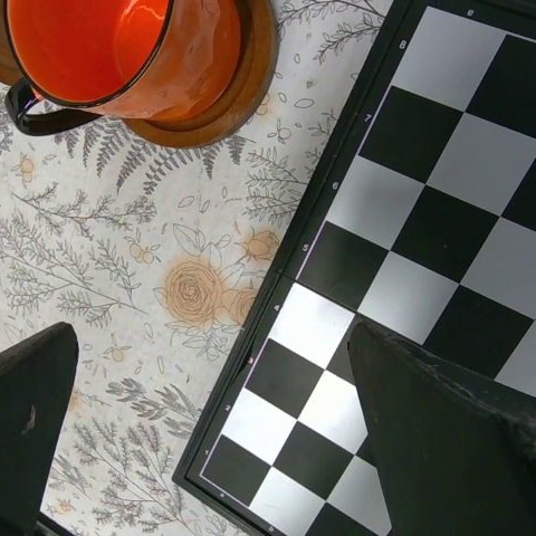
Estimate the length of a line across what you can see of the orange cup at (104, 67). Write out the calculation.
Real size: about 10.5 cm
Edge pixels: (20, 67), (235, 67)
Size in the image = 235 - 20 = 215 px
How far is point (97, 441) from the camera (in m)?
0.361
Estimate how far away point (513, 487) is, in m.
0.068
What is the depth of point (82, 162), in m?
0.326
